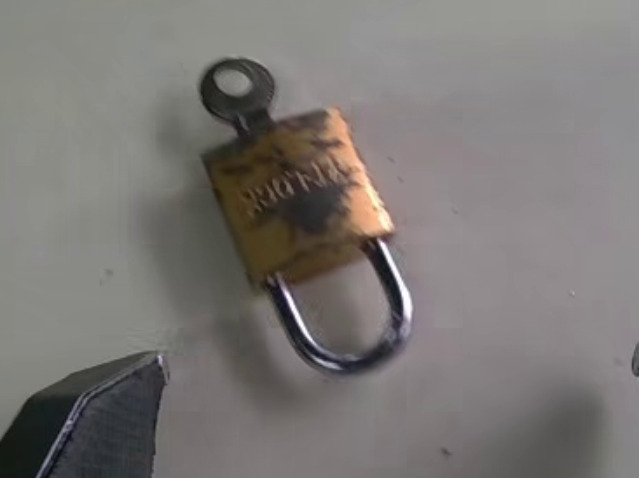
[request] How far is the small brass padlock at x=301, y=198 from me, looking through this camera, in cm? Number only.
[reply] 10.2
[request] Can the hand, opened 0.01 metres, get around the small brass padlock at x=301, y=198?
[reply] no
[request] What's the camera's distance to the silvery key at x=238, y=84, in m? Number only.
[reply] 0.116
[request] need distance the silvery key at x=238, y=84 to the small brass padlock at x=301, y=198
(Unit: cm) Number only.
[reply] 2.8
